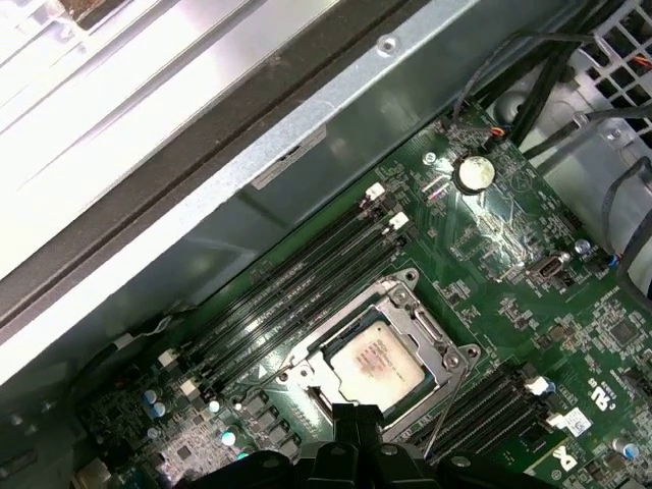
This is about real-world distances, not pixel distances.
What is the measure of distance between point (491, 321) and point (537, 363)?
35mm

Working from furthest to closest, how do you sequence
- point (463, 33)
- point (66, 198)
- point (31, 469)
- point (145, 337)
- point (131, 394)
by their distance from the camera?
point (66, 198) → point (131, 394) → point (145, 337) → point (31, 469) → point (463, 33)

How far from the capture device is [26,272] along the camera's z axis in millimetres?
90

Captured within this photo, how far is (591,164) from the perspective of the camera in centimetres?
24.5

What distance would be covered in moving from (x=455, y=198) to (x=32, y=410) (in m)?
0.238

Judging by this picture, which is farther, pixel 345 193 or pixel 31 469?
pixel 345 193

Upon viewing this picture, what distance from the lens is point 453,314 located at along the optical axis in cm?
23.2

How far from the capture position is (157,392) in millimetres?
233

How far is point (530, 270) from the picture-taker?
22.8cm

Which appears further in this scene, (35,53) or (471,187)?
(35,53)

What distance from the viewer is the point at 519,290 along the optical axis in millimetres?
231

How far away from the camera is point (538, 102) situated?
9.57 inches

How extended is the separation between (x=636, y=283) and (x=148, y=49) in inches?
13.65

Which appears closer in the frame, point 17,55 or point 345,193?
point 345,193

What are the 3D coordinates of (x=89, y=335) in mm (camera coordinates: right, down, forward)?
(-92, 33, 154)

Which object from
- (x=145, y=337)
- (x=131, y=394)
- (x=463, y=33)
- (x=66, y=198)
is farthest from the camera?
(x=66, y=198)

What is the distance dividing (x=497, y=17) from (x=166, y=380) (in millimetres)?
248

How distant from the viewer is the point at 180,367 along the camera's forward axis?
0.221 metres

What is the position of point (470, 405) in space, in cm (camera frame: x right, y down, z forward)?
(8.1, 8.8, 22.6)

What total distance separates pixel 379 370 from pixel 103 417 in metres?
0.167

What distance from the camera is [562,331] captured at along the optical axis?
22.6 cm

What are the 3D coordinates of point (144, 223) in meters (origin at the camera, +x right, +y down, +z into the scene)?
(-0.041, -0.006, 0.090)

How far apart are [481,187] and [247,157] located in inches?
6.89
